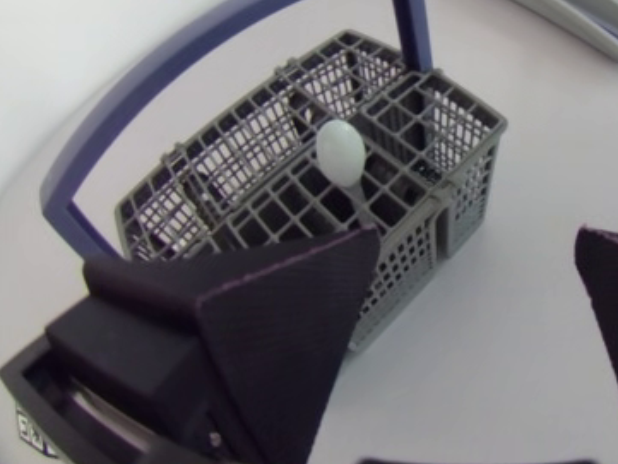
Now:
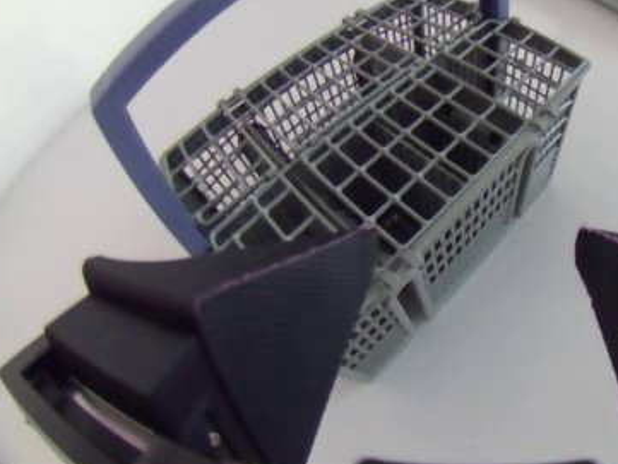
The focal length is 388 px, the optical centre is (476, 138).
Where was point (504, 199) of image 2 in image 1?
[425, 248]
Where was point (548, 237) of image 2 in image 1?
[480, 271]
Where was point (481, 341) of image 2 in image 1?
[411, 375]
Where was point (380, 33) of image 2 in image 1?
[308, 84]
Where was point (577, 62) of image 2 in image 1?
[494, 121]
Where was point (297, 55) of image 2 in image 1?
[229, 110]
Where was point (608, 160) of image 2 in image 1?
[546, 196]
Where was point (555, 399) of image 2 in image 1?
[479, 431]
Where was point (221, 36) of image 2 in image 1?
hidden
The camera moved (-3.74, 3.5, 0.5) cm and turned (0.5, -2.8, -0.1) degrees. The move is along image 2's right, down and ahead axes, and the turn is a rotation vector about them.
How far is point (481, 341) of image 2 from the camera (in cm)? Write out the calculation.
Same point in image 1: (411, 375)
Lens distortion: too large to triangulate
Estimated depth ~ 22.7 cm
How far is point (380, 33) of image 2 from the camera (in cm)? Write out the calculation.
Same point in image 1: (308, 84)
Lens distortion: too large to triangulate
Estimated depth ~ 23.5 cm
